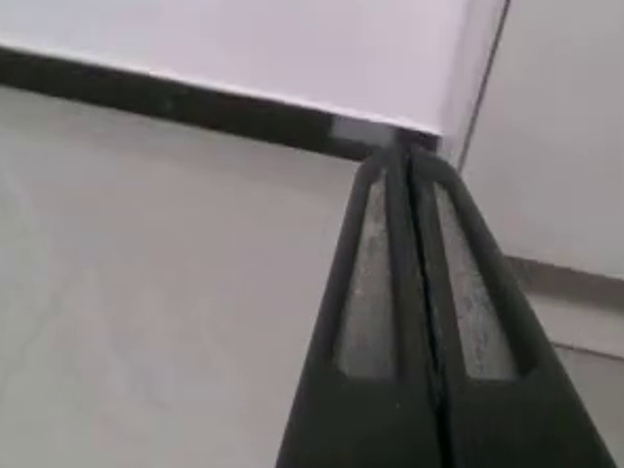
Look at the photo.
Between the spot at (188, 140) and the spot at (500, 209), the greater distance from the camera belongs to the spot at (188, 140).
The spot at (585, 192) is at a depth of 60.8 centimetres.
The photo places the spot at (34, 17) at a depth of 90.3 centimetres.
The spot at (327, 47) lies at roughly 84.6 centimetres from the camera.
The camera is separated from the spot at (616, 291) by 77.8 centimetres.
